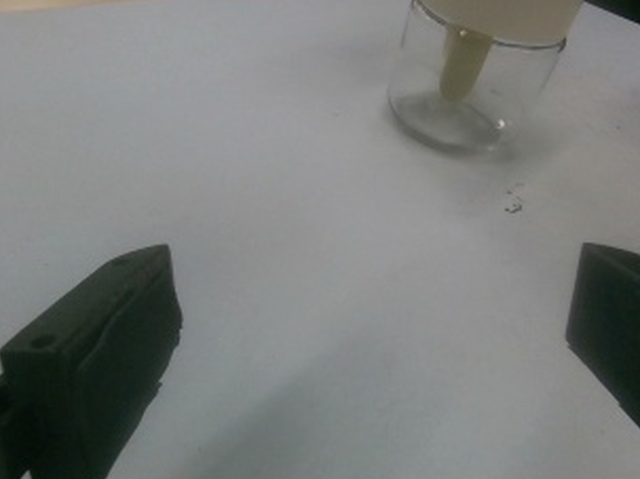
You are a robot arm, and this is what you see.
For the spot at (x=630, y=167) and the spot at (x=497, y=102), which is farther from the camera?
spot at (x=630, y=167)
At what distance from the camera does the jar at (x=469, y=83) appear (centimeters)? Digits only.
23.4
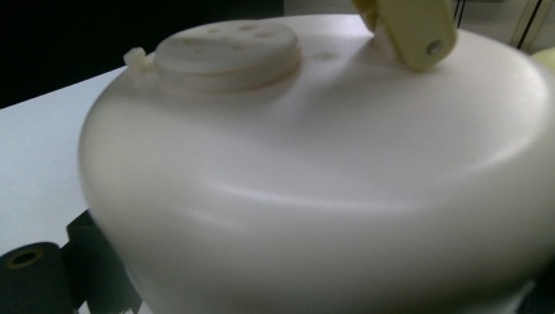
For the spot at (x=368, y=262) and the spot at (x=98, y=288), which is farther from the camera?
spot at (x=98, y=288)
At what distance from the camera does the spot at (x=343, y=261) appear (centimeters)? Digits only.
4.8
